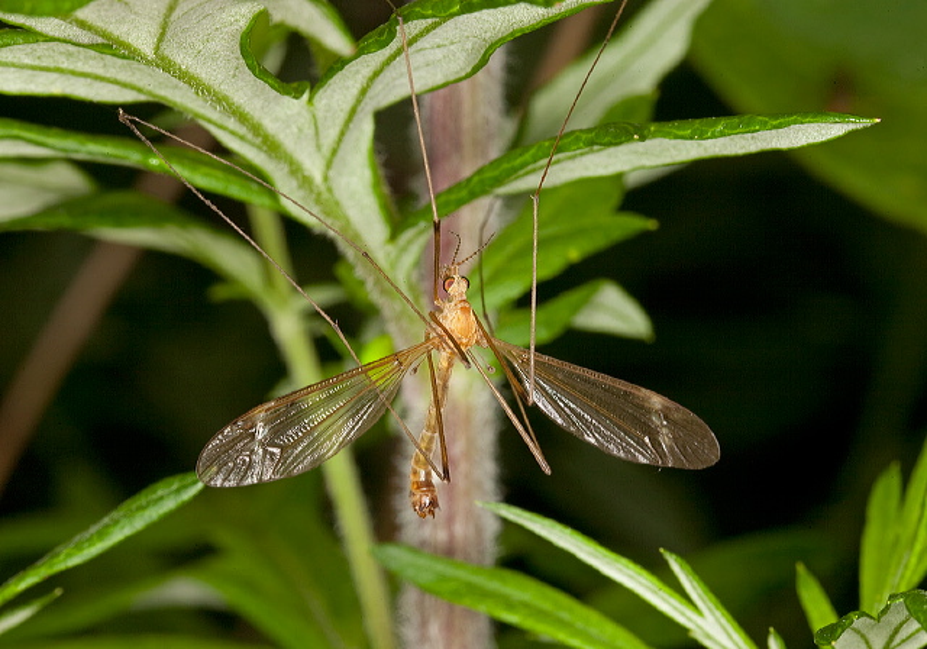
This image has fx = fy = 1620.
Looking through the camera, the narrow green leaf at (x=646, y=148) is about 0.11 metres away.
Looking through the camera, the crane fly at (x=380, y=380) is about 0.14 metres away.
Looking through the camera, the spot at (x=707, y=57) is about 0.16 metres away.
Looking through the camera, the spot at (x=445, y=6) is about 0.10 metres away.
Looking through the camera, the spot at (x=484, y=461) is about 0.14 metres away.
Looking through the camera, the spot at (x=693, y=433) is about 0.14 metres away.
